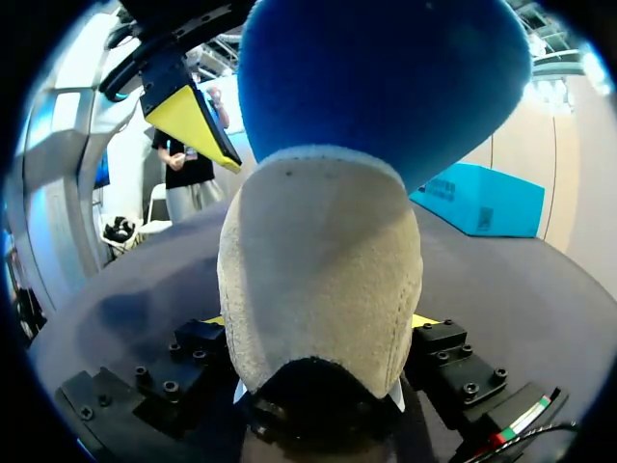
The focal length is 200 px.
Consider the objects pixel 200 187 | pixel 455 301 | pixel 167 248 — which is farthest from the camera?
pixel 200 187

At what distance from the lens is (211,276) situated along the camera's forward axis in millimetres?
205

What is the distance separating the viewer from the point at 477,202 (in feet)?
0.994

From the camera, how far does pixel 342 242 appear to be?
55 mm

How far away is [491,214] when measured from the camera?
1.009ft

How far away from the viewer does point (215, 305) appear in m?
0.161

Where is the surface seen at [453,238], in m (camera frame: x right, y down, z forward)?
(0.242, 0.002, 0.317)

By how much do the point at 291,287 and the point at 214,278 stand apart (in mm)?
189

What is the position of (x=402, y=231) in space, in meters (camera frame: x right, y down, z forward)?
(0.025, -0.002, 0.060)

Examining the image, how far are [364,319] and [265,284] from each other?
30 mm

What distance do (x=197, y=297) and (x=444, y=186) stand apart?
51.9 cm

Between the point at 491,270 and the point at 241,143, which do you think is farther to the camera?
the point at 241,143

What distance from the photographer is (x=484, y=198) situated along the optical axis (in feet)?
0.975

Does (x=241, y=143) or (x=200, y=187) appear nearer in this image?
(x=200, y=187)

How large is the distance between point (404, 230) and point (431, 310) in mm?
139

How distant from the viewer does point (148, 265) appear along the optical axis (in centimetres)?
21.2

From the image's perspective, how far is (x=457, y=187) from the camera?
0.362m

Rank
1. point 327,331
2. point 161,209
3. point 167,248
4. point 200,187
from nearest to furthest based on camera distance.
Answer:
point 327,331
point 167,248
point 200,187
point 161,209

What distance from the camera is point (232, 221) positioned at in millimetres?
62

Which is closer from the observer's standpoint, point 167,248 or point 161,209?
point 167,248

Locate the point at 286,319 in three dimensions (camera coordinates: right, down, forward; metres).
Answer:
(-0.010, 0.023, 0.052)

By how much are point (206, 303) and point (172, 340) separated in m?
0.054

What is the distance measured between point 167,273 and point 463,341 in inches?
11.55
